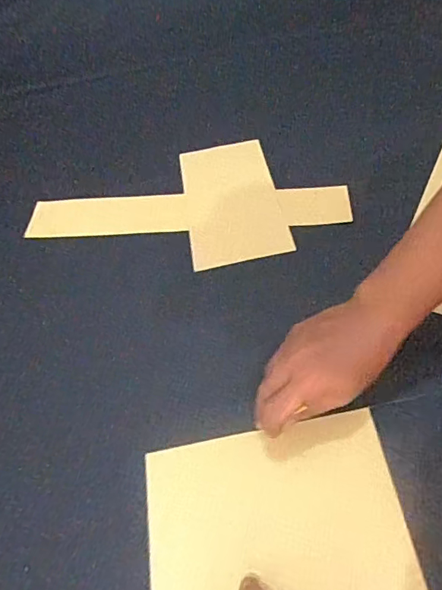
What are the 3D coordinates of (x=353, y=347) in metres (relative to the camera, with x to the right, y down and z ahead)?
(0.107, 0.041, 0.376)

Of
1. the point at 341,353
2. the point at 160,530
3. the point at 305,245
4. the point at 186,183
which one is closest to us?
the point at 341,353

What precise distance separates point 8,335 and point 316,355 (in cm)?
40.5

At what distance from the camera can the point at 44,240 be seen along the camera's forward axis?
24.77 inches

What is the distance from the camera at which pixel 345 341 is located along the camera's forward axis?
0.379m

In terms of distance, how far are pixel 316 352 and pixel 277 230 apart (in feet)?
0.776

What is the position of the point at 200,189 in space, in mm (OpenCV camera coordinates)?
(-27, -146, 630)

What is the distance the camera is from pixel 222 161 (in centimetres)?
65.1

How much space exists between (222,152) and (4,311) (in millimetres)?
355

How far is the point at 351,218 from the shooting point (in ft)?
1.894

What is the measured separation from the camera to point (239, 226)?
23.55 inches

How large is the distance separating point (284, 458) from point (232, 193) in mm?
339

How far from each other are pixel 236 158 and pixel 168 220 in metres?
0.139

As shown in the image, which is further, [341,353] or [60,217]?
[60,217]

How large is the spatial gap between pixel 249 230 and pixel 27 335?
1.003ft

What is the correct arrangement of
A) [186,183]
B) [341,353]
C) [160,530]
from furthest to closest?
1. [186,183]
2. [160,530]
3. [341,353]

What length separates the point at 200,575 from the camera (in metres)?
0.421

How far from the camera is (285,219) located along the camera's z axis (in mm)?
590

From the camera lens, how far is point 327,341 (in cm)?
38.6

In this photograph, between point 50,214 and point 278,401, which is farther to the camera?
point 50,214

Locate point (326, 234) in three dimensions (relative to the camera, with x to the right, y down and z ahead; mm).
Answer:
(134, -78, 581)

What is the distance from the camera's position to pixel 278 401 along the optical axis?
399 millimetres

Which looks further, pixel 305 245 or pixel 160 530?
pixel 305 245
